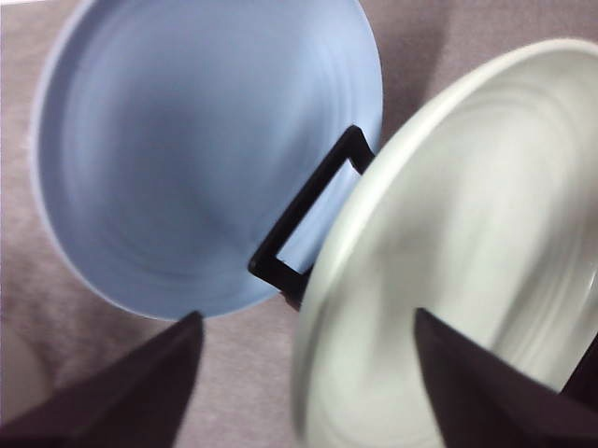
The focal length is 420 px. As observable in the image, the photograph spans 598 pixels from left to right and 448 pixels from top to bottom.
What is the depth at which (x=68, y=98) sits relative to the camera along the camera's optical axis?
16.9 centimetres

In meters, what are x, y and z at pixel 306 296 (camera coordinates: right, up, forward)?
(0.000, -0.020, 0.114)

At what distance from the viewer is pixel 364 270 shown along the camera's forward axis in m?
0.134

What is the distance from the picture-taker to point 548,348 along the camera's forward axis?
22.7 centimetres

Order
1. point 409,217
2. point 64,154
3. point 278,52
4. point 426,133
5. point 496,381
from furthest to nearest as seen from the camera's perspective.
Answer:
point 278,52
point 64,154
point 409,217
point 426,133
point 496,381

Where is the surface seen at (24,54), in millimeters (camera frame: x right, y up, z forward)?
(-346, 206, 517)

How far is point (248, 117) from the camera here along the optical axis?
0.240 m

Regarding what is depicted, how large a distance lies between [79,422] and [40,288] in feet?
1.215

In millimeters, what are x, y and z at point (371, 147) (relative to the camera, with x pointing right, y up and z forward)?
(42, 49, 273)

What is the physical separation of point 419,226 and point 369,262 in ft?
0.100

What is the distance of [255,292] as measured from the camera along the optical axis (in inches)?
10.70

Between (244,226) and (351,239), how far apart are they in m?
0.169

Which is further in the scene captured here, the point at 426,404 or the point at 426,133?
the point at 426,404

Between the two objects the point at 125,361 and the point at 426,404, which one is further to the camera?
the point at 426,404

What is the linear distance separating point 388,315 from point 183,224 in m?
0.131

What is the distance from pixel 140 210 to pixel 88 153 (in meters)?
0.039

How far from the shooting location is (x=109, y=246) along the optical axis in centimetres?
20.4

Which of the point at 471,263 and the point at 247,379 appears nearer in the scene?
the point at 471,263

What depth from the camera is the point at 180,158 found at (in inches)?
8.78

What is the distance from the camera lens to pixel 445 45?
33.4cm

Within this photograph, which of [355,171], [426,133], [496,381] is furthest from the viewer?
[355,171]

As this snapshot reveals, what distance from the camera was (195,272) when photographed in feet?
0.812

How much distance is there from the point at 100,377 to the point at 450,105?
0.103m
